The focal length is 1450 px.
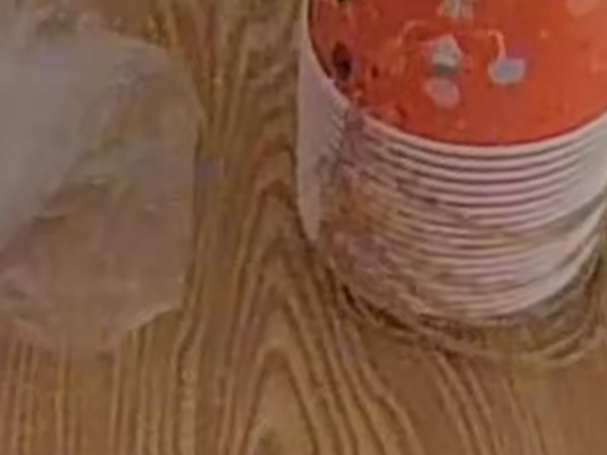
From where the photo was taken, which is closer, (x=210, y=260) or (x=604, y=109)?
(x=604, y=109)

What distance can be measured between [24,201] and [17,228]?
1.3cm

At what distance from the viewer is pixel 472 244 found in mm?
665

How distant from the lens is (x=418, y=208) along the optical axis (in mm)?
648

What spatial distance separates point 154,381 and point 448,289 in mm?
145

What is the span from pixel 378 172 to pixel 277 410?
0.133 meters

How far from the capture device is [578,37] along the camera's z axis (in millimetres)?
580

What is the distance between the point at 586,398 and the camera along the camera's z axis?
0.705 meters

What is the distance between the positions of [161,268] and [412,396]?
136 millimetres

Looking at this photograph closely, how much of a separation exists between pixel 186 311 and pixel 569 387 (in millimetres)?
190

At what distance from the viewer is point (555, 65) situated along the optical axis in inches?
23.18

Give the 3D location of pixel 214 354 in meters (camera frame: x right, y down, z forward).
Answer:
(-0.042, 0.061, 0.706)

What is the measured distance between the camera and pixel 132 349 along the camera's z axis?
70.2cm

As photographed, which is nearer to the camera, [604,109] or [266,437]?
[604,109]

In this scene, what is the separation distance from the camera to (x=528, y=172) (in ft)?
2.092

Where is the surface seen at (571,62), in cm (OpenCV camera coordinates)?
(11.0, -6.8, 58.9)

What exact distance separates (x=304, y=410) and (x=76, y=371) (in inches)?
4.27

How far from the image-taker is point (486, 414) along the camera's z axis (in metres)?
0.696

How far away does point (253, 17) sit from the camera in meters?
0.850

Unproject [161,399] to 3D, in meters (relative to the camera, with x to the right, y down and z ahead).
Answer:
(-0.066, 0.081, 0.693)
